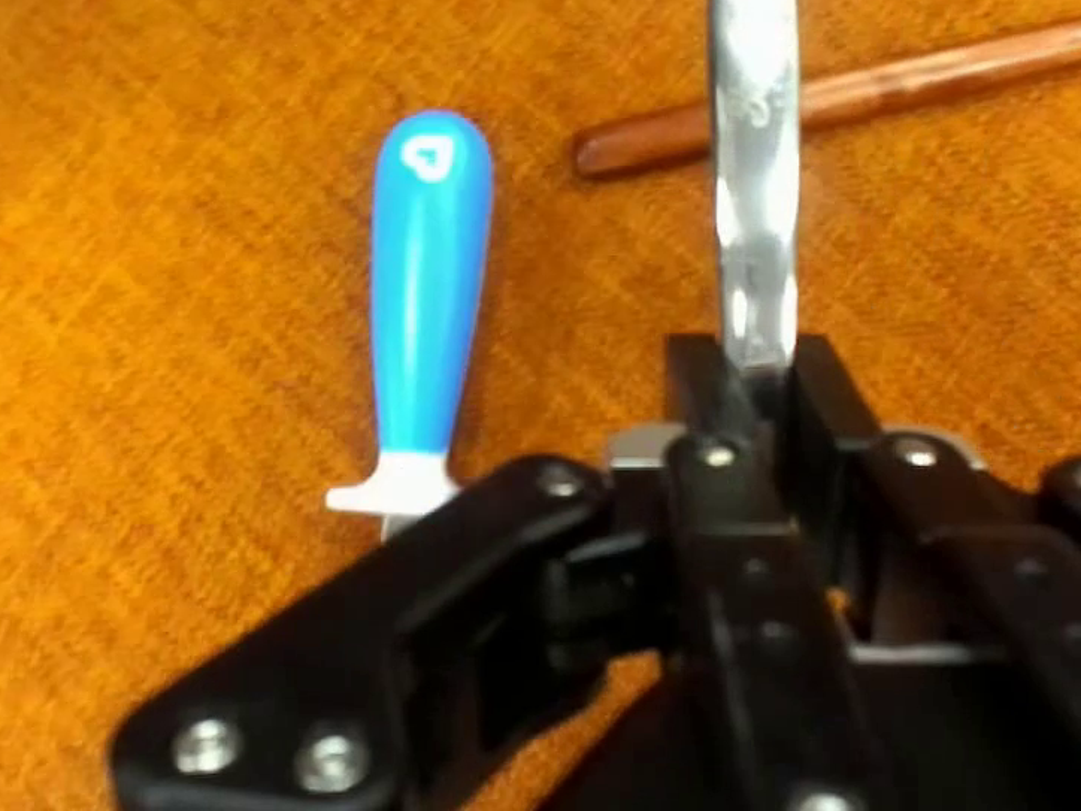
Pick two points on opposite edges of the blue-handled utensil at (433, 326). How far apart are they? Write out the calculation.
Actual size: about 2.1 cm
Edges: (369, 317), (475, 333)
Apparent size = sqrt((475 - 369)^2 + (333 - 317)^2) = 107 px
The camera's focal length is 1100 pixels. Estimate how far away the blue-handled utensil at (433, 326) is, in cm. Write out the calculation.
Distance = focal length * actual size / apparent size = 1100 * 2.1 / 107 = 21.6 cm
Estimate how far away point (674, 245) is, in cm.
22.6
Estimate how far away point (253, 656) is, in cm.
9.3
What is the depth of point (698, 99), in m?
0.232
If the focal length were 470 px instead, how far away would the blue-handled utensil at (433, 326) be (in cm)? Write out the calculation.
Distance = focal length * actual size / apparent size = 470 * 2.1 / 107 = 9.2 cm
